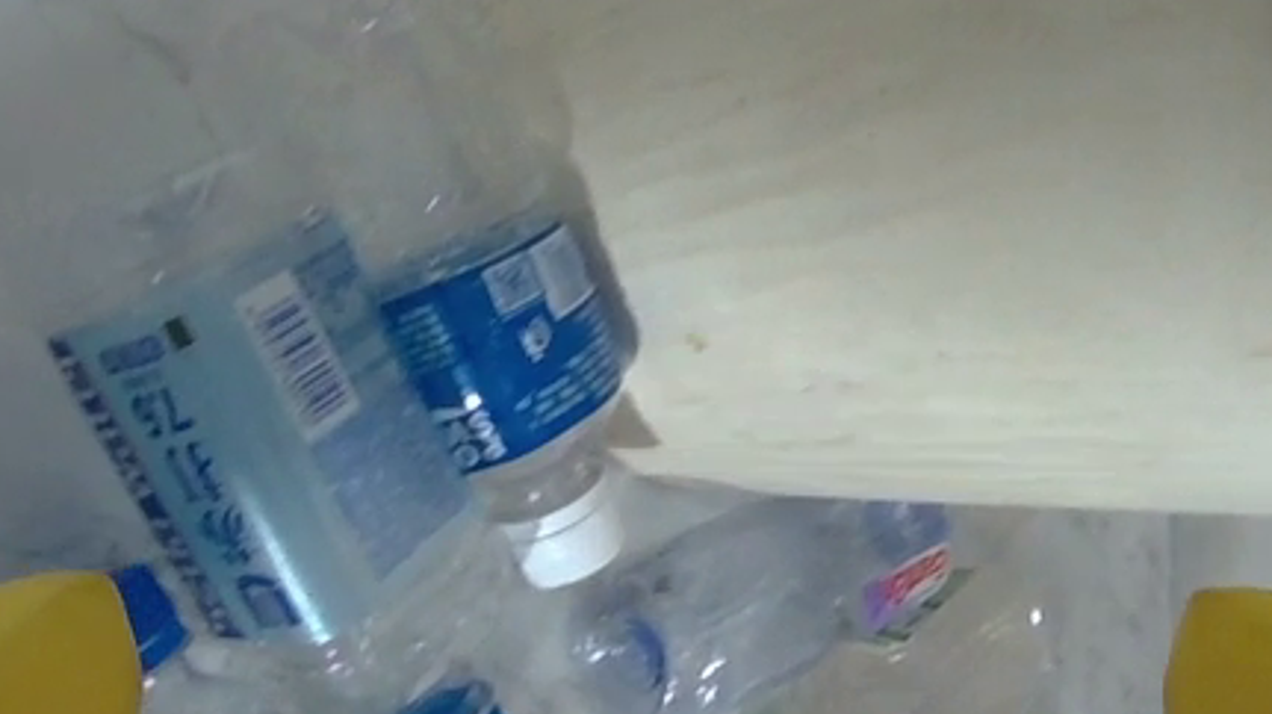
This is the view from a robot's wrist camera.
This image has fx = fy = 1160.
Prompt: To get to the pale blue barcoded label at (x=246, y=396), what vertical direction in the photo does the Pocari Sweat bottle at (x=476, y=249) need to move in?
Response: down

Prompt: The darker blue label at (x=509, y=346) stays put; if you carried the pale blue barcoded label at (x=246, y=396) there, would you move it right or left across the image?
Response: right

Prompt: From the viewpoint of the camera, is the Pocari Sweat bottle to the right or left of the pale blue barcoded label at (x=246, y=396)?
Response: right

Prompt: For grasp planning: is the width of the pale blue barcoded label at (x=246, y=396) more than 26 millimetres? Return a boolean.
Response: true

